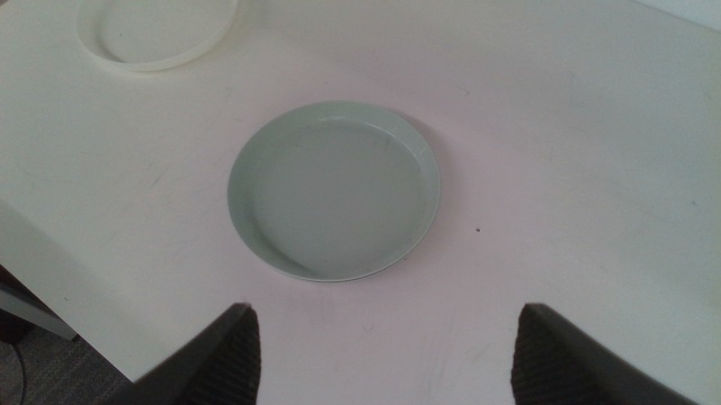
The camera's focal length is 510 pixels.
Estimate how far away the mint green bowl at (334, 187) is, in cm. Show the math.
Real size ≈ 18.2 cm
Edges: (229, 191), (439, 191)
Size in pixels = 439 - 229 = 210 px
Distance from the camera = focal length · real size / size in pixels = 510 · 18.2 / 210 = 44.2 cm
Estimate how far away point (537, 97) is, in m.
0.491
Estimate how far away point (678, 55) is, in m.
0.501
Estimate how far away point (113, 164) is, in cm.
49.5
